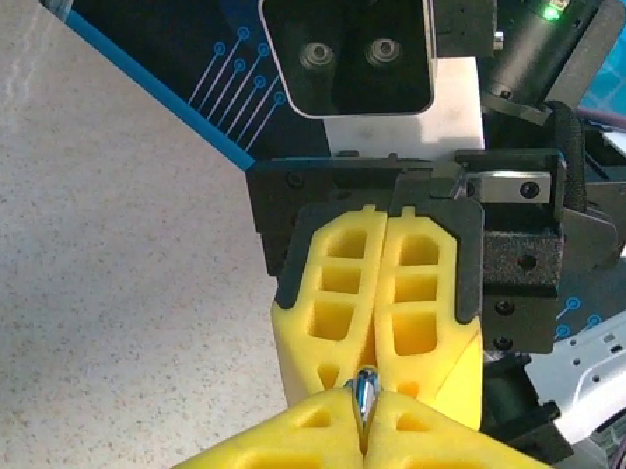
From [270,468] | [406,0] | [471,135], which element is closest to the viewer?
[270,468]

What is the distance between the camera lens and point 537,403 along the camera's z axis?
1.281ft

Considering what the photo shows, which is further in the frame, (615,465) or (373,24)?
(615,465)

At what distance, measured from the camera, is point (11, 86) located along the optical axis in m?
0.594

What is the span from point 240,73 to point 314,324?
689 mm

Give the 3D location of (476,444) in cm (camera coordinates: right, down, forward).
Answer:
(2.2, 2.8, 7.2)

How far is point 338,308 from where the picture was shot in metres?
0.134

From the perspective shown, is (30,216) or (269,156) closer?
(30,216)

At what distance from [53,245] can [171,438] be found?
0.190 m

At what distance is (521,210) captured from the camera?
172mm

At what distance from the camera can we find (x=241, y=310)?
531 millimetres

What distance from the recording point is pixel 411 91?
148 millimetres

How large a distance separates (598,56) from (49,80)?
1.980ft

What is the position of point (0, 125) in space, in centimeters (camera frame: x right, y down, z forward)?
(-29.5, -10.4, 53.7)

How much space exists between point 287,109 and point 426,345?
66.6cm

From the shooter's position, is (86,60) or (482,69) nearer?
(482,69)

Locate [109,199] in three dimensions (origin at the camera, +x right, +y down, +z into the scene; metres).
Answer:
(-0.196, -0.034, 0.546)

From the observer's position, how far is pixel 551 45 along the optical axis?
206 mm

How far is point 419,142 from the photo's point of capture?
180mm

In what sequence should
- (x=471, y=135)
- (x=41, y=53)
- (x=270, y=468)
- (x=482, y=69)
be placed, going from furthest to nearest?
(x=41, y=53) → (x=482, y=69) → (x=471, y=135) → (x=270, y=468)

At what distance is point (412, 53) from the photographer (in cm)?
13.9

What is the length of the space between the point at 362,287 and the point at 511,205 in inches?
2.66

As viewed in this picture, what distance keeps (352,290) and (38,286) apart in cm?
35.9
